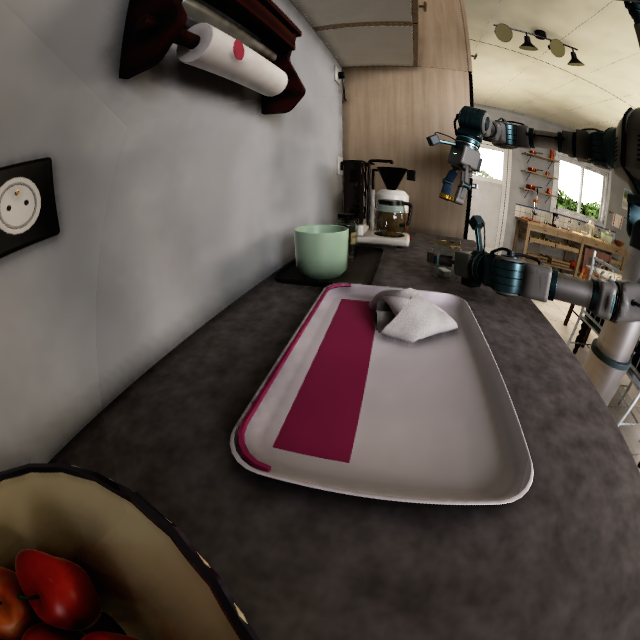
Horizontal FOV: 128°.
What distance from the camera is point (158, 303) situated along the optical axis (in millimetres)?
350

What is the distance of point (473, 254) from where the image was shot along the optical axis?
506mm

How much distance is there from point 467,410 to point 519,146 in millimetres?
896

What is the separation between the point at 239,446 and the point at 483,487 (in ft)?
0.69

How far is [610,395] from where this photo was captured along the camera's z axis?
46.6 centimetres

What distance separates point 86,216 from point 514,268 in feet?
2.01

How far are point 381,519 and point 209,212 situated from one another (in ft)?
1.54

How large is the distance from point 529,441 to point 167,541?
1.048 feet

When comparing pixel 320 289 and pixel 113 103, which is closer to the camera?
pixel 113 103

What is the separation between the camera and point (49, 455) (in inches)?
7.20

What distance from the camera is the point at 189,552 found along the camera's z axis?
0.316 feet

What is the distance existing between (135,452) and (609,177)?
6835mm

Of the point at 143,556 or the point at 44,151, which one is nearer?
the point at 143,556

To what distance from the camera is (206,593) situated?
83mm

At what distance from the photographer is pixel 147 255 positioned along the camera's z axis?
0.32m

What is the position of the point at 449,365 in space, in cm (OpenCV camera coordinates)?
(16.7, 5.9, 34.0)

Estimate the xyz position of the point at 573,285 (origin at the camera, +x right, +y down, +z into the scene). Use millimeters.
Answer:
(426, -58, 344)

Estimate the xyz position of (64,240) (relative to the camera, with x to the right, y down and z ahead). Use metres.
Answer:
(-0.257, -0.080, 0.198)

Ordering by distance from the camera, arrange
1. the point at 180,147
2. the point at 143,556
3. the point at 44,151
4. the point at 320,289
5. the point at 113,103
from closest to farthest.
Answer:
the point at 143,556 < the point at 44,151 < the point at 113,103 < the point at 180,147 < the point at 320,289

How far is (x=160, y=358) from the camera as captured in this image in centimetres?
36.4

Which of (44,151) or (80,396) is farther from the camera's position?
(80,396)

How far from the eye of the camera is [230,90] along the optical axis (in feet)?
1.25

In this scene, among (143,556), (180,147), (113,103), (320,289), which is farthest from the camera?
(320,289)
